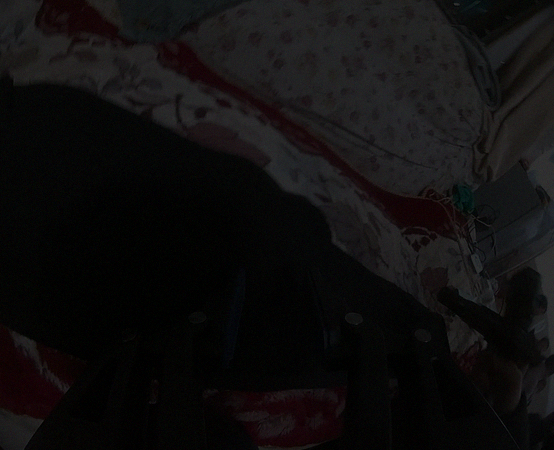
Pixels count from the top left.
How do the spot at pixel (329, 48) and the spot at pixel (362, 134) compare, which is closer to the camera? spot at pixel (329, 48)
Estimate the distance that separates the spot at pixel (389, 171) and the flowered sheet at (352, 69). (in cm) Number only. 27.5
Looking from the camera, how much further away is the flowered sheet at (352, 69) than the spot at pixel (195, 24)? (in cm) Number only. 12.5
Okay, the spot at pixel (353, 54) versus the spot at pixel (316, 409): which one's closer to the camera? spot at pixel (316, 409)
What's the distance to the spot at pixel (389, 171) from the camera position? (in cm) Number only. 55.1
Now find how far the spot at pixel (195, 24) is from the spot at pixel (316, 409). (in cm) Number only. 54.2
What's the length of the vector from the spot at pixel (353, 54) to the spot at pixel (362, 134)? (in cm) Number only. 18.6
